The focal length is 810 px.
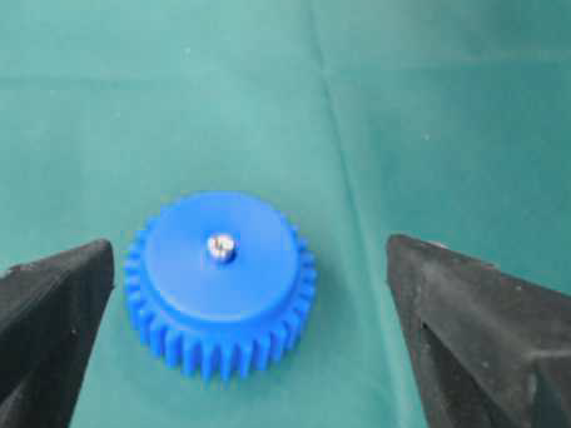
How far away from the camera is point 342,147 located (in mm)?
479

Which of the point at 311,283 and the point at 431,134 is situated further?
the point at 431,134

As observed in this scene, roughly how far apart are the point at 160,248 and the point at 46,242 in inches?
3.06

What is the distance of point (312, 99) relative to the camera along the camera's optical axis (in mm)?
497

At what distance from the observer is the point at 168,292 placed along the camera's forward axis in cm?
36.7

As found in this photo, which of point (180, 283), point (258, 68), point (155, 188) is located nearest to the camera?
point (180, 283)

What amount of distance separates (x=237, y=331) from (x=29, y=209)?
0.141 meters

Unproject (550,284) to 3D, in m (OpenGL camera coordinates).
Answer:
(0.142, -0.038, -0.442)

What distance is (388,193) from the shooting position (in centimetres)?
46.3

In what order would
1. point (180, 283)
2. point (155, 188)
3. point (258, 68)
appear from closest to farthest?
point (180, 283) < point (155, 188) < point (258, 68)

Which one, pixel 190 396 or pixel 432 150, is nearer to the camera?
pixel 190 396

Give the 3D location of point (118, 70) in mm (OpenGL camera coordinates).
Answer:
(-102, 87, -494)

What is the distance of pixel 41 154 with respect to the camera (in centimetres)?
45.3

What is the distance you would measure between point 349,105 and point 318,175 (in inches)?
2.31

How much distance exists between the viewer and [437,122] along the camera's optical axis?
49.8 cm

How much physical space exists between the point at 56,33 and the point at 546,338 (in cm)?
46.4

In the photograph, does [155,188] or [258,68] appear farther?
[258,68]

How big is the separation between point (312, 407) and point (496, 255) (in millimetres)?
137

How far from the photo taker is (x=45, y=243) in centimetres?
42.1

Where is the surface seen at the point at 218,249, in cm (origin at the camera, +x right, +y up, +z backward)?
(-3.1, -1.7, -37.8)

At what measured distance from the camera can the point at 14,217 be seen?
0.428 meters

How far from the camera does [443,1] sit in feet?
1.844

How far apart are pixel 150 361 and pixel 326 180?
5.71 inches
